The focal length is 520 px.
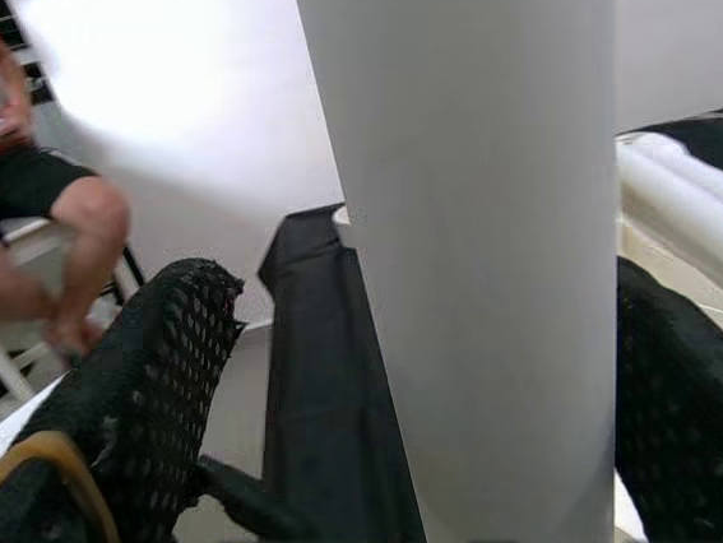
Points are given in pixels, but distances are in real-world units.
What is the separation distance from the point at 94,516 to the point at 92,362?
0.02 metres

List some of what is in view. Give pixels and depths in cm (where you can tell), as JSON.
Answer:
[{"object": "standing leg", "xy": [474, 241], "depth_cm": 5.9}, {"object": "seated person", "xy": [15, 179]}]

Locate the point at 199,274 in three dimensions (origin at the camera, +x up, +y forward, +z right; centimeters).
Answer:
(0.0, 8.6, -2.7)

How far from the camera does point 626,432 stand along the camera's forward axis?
0.08 meters

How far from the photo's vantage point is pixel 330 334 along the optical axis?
46.6 centimetres

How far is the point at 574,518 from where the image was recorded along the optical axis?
0.241 feet

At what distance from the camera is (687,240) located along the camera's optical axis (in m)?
0.41

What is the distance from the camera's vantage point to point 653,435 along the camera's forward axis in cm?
7.0

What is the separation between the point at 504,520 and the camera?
0.07 meters

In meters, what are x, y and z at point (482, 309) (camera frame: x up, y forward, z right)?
(-0.004, 0.062, 0.014)

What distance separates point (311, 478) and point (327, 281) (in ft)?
0.86

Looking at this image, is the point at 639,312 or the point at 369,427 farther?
the point at 369,427

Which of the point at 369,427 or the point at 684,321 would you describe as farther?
the point at 369,427

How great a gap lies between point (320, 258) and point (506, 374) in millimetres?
560

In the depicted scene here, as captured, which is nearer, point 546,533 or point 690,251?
point 546,533

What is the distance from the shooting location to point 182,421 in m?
0.07

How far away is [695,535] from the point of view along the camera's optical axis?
6.2cm

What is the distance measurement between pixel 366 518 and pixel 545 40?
0.30 metres
